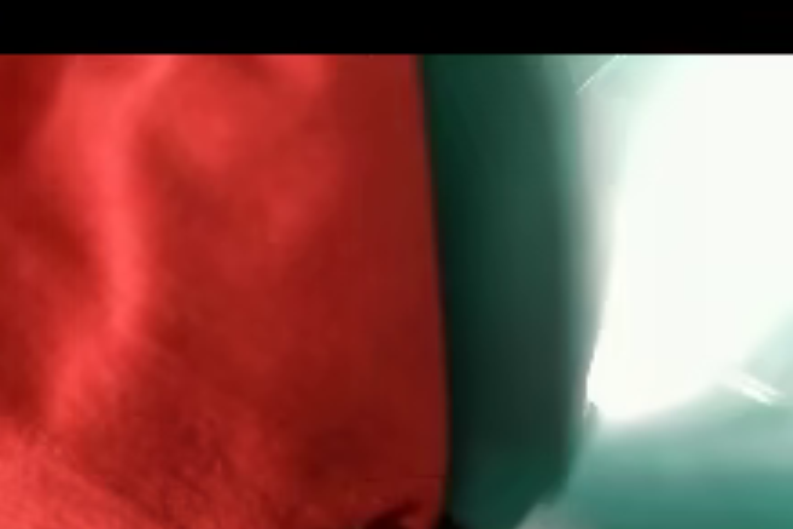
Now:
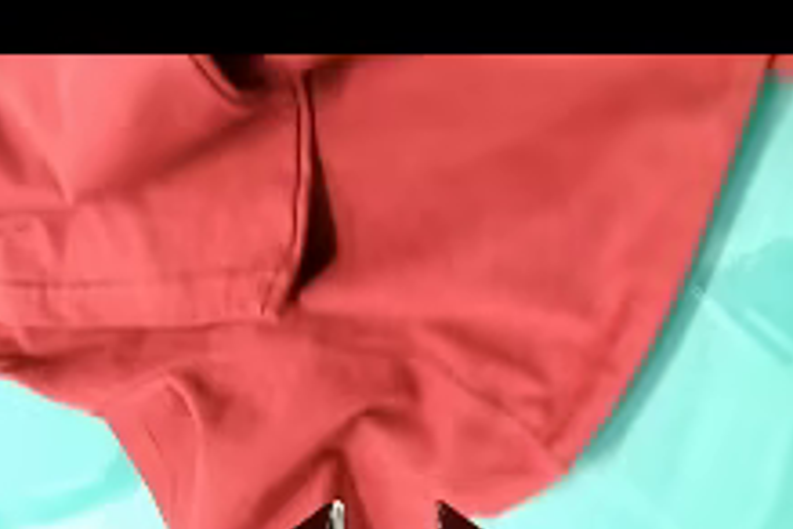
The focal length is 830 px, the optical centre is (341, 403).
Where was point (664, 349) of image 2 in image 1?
out of view
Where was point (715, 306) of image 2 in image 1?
out of view
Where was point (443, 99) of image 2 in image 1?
out of view
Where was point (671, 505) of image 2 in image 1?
out of view
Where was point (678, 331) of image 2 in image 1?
out of view
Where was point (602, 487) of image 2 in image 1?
out of view
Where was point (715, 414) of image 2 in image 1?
out of view
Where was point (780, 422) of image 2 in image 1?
out of view
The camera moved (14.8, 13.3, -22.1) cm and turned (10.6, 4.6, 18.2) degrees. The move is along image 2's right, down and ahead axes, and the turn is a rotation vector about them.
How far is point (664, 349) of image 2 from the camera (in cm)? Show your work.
In image 1: out of view, so can't triangulate
Depth ~ 24.5 cm
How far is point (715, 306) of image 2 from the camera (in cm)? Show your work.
In image 1: out of view, so can't triangulate
Depth ~ 23.4 cm
